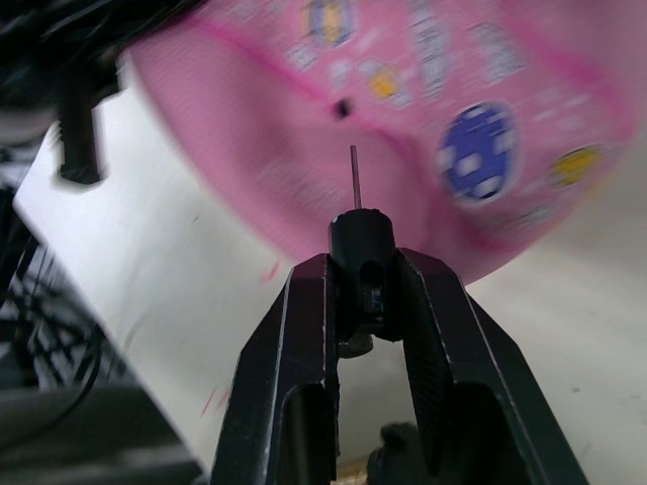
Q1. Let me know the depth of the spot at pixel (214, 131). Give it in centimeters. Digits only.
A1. 13.0

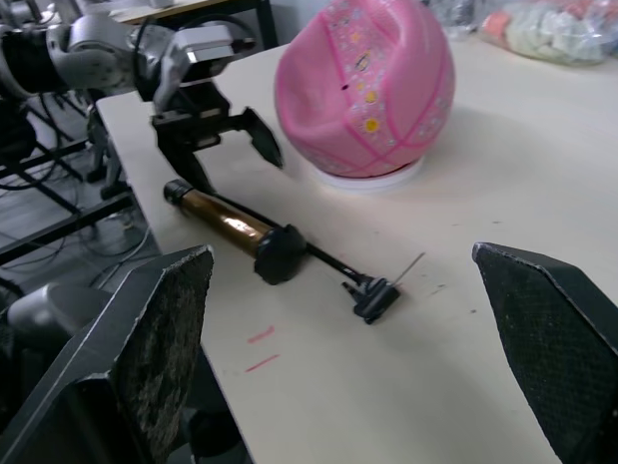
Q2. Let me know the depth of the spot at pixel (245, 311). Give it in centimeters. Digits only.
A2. 26.5

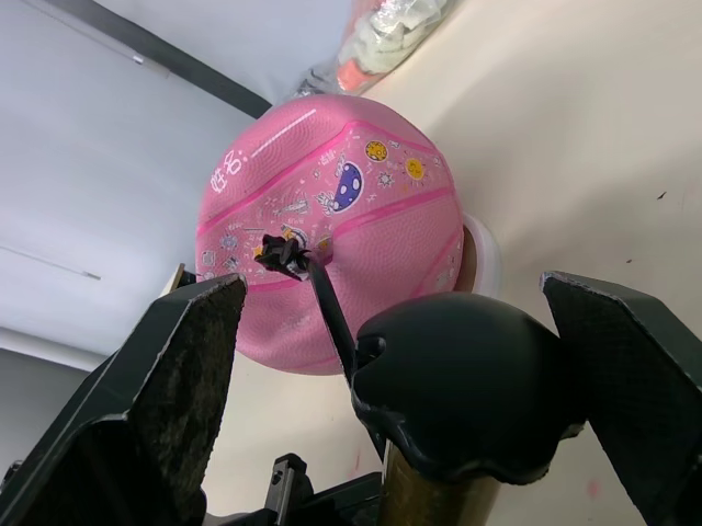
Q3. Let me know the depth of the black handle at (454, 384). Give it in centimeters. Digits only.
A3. 6.9

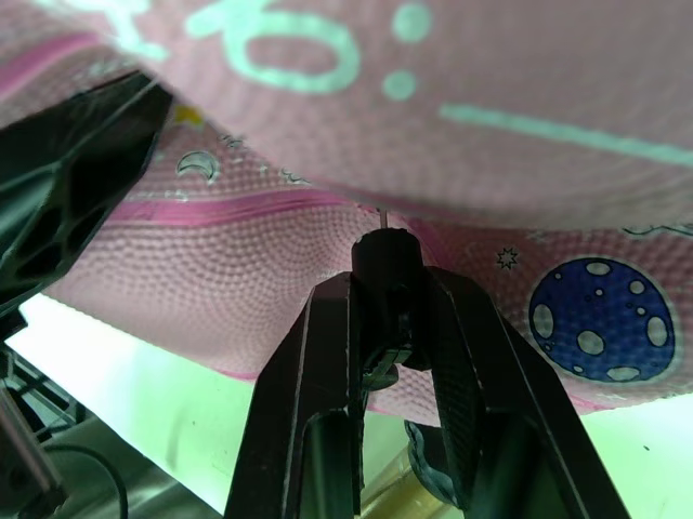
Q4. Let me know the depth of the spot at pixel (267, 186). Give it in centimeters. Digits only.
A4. 10.2

